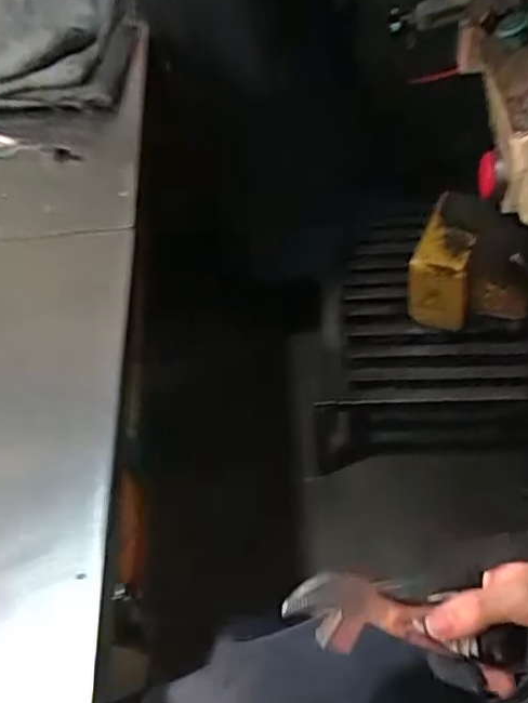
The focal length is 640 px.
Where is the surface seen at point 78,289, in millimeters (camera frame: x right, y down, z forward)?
(-271, -82, 980)

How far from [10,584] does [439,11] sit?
1042mm

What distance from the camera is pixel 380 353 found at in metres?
1.28

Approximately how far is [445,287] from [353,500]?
1.628ft

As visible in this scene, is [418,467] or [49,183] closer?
[49,183]

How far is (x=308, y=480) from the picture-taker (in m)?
1.40

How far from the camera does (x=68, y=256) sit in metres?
0.91

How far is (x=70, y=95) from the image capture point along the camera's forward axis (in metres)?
1.01

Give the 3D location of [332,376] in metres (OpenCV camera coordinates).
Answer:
(0.166, 0.071, 1.541)

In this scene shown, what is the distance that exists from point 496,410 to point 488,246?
0.34 metres

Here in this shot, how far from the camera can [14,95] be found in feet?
3.33

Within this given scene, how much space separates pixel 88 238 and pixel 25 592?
0.48 m

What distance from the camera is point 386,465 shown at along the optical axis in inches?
54.74

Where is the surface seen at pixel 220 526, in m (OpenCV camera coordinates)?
(-0.098, 0.396, 1.388)

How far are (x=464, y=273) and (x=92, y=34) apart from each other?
0.73 m

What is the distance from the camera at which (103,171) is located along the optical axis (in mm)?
990

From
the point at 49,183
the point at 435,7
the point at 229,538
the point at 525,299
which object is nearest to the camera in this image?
the point at 49,183

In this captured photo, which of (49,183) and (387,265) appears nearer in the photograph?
(49,183)

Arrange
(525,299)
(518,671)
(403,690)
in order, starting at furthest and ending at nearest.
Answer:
1. (525,299)
2. (403,690)
3. (518,671)

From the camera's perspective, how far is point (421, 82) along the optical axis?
1661mm

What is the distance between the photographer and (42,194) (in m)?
0.98

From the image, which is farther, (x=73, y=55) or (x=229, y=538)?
(x=229, y=538)

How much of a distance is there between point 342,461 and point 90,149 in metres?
0.77
